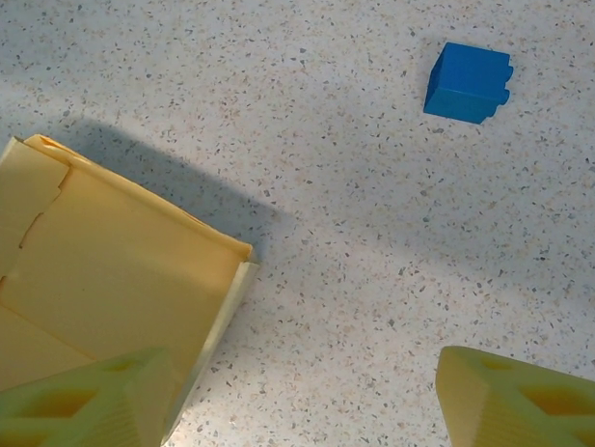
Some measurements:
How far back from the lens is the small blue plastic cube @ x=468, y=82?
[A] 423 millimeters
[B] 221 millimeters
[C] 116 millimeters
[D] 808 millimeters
B
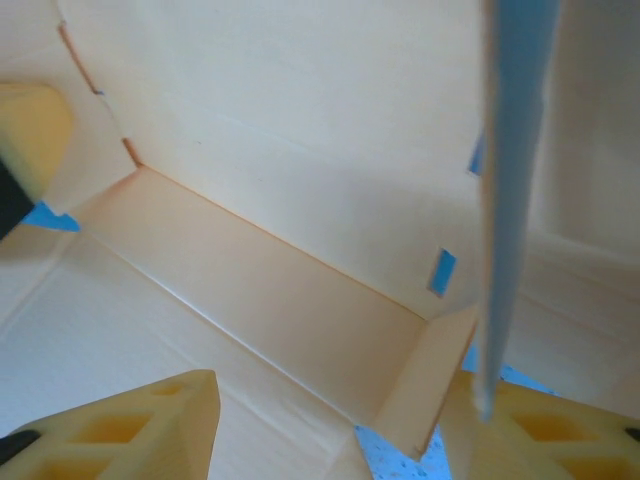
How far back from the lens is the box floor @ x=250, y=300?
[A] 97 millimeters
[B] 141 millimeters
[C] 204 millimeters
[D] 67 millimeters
B
